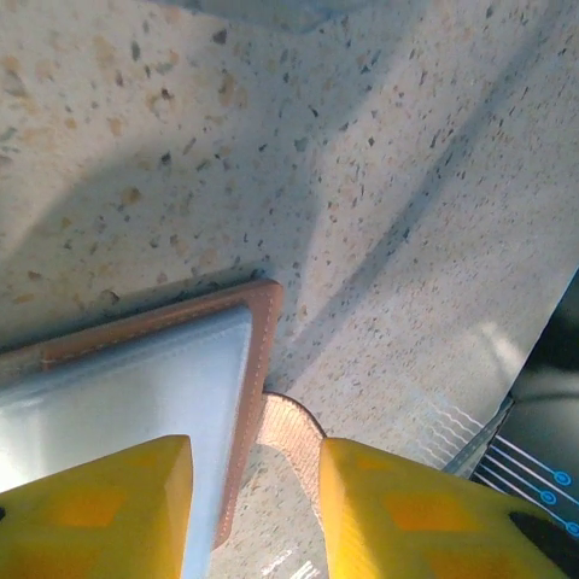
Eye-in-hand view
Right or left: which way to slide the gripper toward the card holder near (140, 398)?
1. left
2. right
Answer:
1. left
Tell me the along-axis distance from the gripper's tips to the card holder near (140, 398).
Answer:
5 mm.
